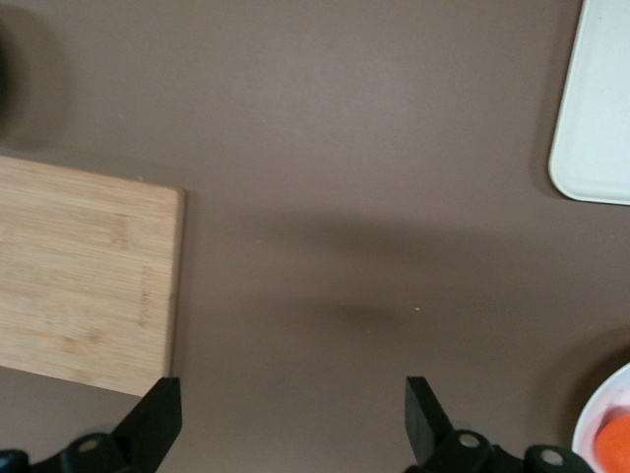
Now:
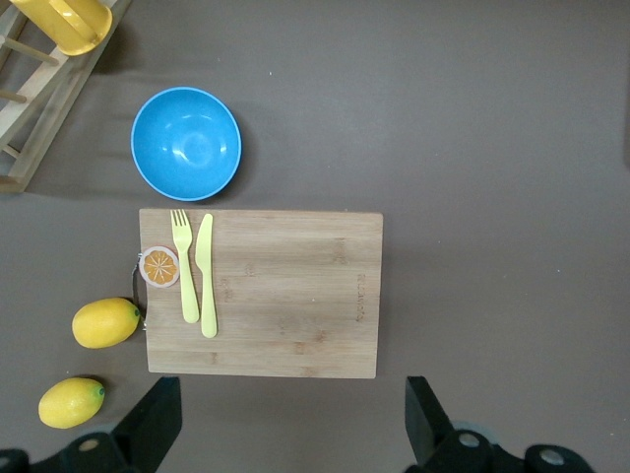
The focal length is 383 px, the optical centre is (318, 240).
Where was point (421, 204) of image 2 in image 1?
[237, 186]
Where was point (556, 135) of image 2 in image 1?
[437, 116]
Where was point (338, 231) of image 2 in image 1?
[119, 204]
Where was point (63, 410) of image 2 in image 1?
out of view
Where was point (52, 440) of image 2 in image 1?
out of view
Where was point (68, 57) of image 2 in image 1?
out of view
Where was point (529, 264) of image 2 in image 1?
[377, 292]
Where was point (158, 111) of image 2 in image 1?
out of view
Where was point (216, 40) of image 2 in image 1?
out of view
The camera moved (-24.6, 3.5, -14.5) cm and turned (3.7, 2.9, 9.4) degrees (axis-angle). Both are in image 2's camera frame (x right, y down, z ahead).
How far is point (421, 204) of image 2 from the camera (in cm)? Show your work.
In image 1: (237, 186)
Lens distortion: small
With the camera's turn undone = (237, 186) rotated by (-3.7, -2.9, -9.4) degrees = (211, 226)
Parallax in x = 211 − 421 = -210 px
Pixels from centre = 211 − 318 = -107 px
Depth = (focal length × move right − pixels from centre × move ahead) ÷ parallax = (383 × (-24.6) − (-107) × (-14.5)) ÷ (-210) = (-9421.8 − 1551.5) ÷ (-210) = -10973.3 ÷ (-210) = 52.3 cm
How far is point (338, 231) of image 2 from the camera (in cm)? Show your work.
In image 1: (119, 204)
Lens distortion: small
With the camera's turn undone = (119, 204) rotated by (-3.7, -2.9, -9.4) degrees = (93, 264)
Parallax in x = 93 − 338 = -245 px
Pixels from centre = 93 − 318 = -225 px
Depth = (focal length × move right − pixels from centre × move ahead) ÷ parallax = (383 × (-24.6) − (-225) × (-14.5)) ÷ (-245) = (-9421.8 − 3262.5) ÷ (-245) = -12684.3 ÷ (-245) = 51.8 cm
